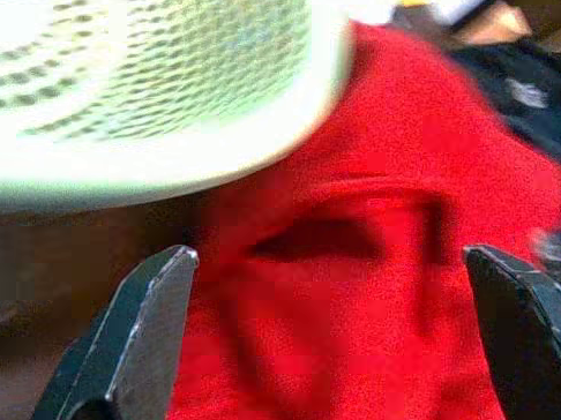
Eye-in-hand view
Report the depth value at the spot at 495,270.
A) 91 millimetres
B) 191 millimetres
A) 91 millimetres
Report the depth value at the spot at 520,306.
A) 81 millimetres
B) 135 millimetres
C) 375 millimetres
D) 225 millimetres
A) 81 millimetres
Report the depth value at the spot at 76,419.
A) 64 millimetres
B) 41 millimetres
A) 64 millimetres
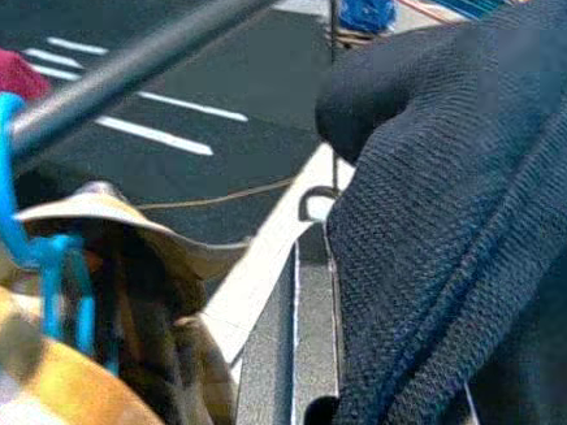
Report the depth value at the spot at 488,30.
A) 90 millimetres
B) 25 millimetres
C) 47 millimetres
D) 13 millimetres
A) 90 millimetres
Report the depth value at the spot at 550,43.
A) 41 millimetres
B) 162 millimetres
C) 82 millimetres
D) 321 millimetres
C) 82 millimetres
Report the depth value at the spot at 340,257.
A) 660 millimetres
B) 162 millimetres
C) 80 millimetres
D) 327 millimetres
C) 80 millimetres
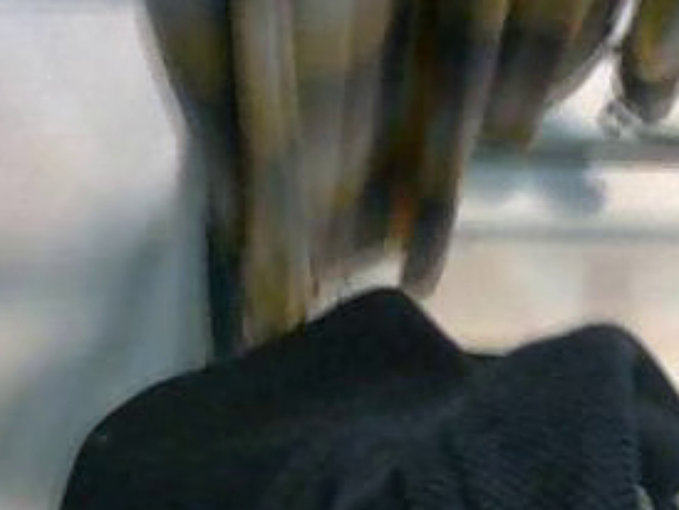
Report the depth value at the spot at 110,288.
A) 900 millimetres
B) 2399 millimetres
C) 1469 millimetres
A) 900 millimetres
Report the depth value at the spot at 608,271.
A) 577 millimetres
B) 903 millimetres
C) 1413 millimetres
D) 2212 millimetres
B) 903 millimetres
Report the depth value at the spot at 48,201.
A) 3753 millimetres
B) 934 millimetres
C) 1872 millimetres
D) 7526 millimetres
B) 934 millimetres
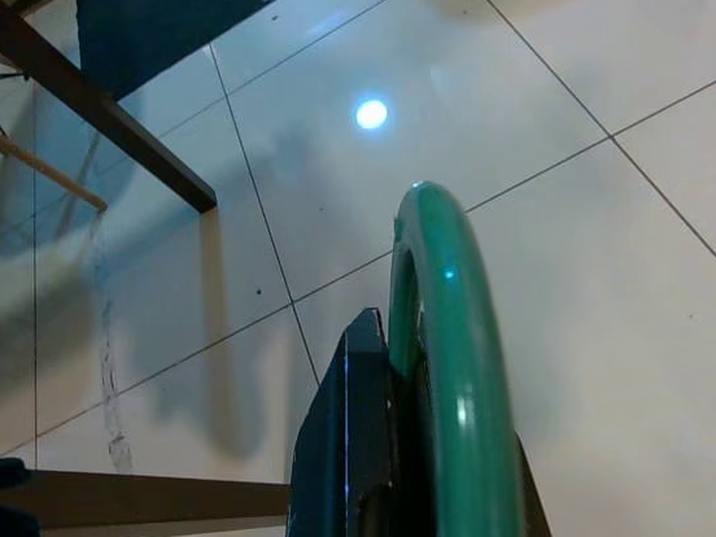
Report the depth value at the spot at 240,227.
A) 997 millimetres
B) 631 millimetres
A) 997 millimetres
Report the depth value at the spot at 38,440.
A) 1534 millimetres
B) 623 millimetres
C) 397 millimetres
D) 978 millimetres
D) 978 millimetres
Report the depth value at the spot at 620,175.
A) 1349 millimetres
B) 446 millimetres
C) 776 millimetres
C) 776 millimetres
